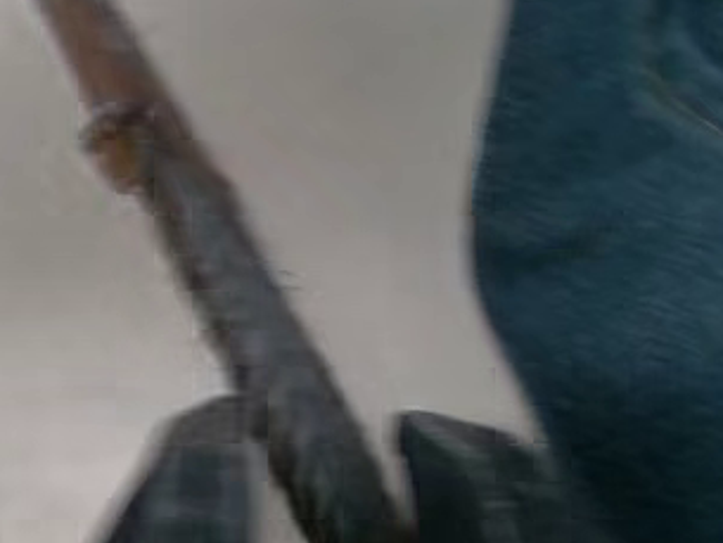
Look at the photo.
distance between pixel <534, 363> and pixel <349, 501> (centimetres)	3.6
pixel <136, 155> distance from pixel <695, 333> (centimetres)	6.9
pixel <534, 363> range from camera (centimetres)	11.4
